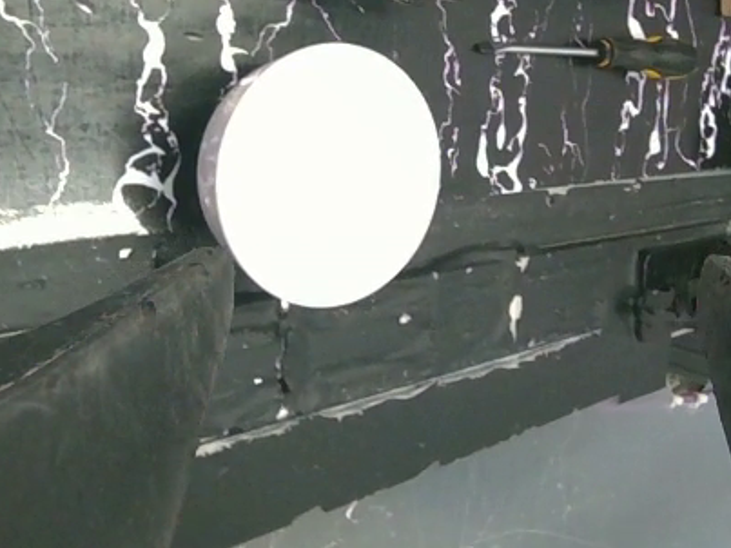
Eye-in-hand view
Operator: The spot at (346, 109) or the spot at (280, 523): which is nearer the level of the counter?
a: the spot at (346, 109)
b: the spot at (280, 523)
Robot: b
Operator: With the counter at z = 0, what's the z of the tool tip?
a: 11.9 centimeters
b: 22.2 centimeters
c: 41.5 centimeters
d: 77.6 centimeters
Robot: b
